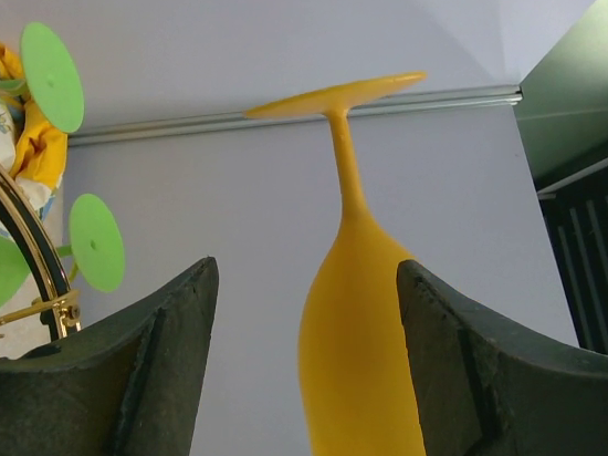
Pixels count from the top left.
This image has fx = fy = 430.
**Question:** How far left or right of the fingertips is the stem at (355, 206)?
**Answer:** 20mm right

**Question:** Along the approach vector, what's the offset from the TCP to the stem at (355, 206)?
**Answer:** 37mm

